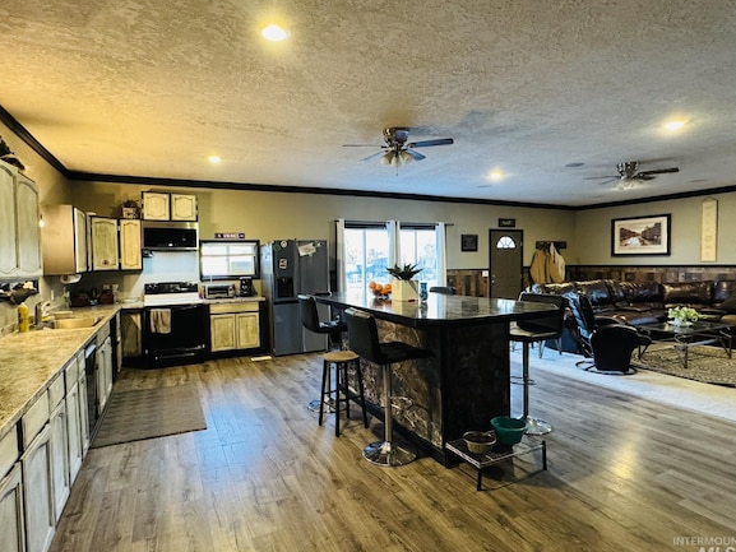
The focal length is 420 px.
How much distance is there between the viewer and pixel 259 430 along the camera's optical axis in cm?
353

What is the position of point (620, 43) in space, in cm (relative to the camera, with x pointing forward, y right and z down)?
(247, 145, -133)

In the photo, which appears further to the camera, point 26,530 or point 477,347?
point 477,347

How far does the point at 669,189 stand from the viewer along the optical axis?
25.9 ft

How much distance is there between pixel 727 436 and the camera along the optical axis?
328 cm

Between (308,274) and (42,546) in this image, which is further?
(308,274)

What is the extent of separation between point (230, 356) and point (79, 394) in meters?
3.33

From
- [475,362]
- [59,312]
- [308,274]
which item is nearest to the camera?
[475,362]

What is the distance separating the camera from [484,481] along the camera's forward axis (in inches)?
106

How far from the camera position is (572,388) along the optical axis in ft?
14.9

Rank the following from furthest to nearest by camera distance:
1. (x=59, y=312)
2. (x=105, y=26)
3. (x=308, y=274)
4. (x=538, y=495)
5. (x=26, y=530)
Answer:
(x=308, y=274)
(x=59, y=312)
(x=538, y=495)
(x=105, y=26)
(x=26, y=530)

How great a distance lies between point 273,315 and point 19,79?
4.01m

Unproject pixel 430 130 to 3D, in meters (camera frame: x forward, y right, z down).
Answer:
(4.02, 0.59, -1.37)

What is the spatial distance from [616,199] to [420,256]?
4457 millimetres

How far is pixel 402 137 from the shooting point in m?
3.89

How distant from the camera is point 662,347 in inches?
252

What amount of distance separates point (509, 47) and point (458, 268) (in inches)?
253

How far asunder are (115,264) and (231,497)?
13.8ft

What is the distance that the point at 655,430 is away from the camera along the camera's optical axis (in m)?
3.43

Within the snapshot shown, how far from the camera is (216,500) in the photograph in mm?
2508

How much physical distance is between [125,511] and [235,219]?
472 cm

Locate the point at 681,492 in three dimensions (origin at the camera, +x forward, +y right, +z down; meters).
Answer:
(2.53, 1.83, 1.27)

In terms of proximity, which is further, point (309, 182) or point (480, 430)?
point (309, 182)
